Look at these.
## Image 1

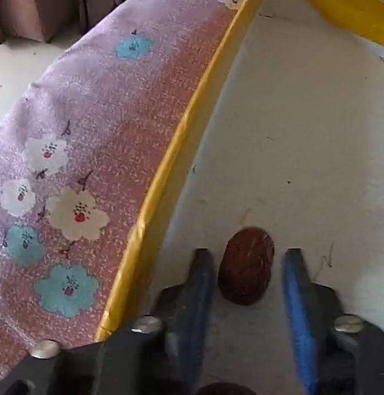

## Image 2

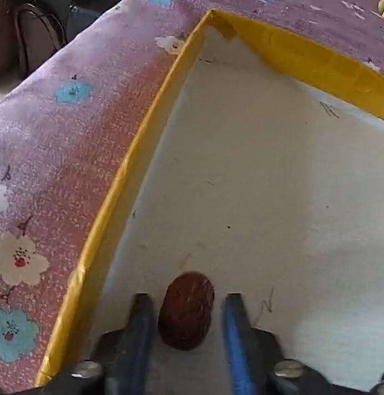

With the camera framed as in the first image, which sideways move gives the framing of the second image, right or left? right
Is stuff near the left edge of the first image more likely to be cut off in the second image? yes
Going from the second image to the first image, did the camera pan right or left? left
